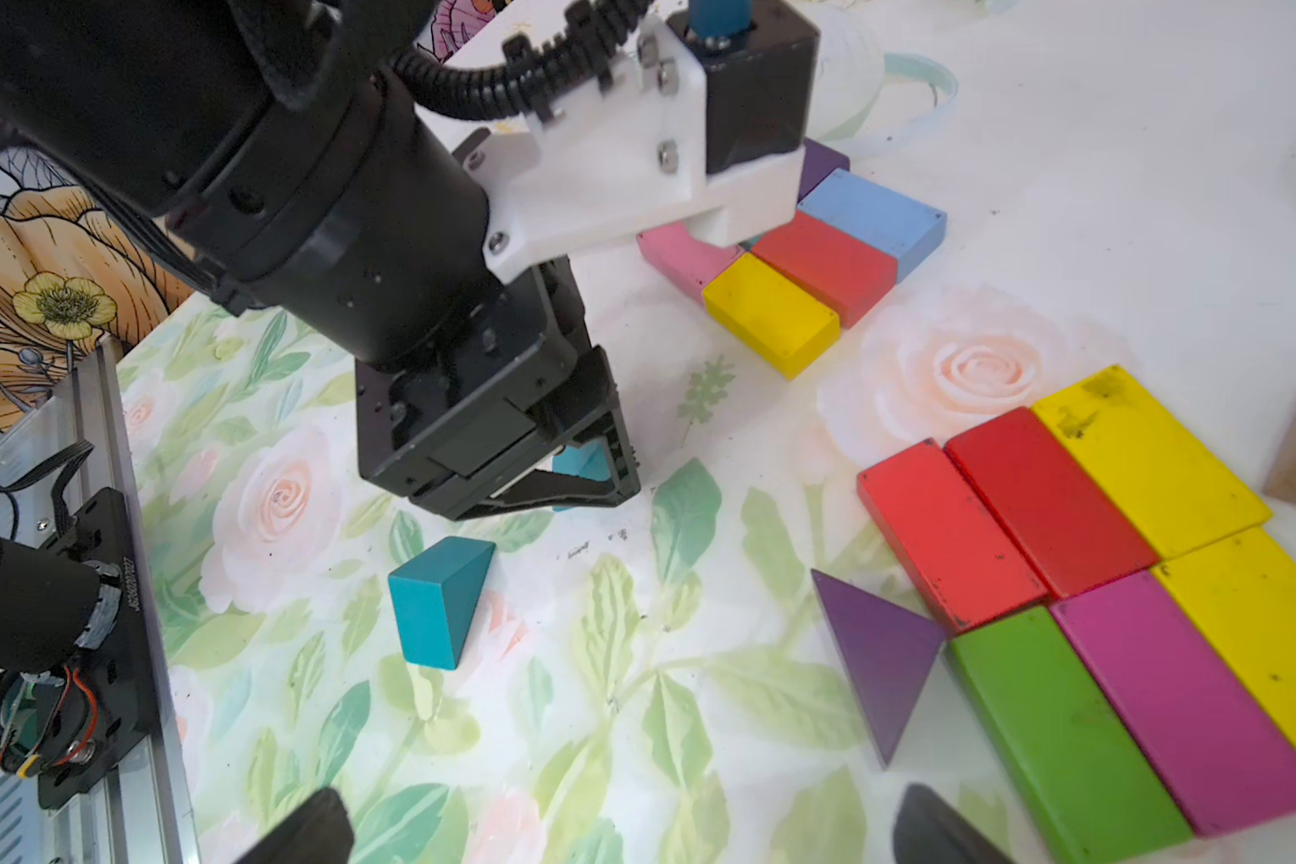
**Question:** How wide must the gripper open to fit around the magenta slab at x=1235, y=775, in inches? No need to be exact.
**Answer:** 1 inch

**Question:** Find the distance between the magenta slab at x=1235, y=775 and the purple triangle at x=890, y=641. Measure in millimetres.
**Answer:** 82 millimetres

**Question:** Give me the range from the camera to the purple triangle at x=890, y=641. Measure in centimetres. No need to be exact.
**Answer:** 17 centimetres

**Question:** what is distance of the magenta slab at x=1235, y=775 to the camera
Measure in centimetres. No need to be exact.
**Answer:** 14 centimetres

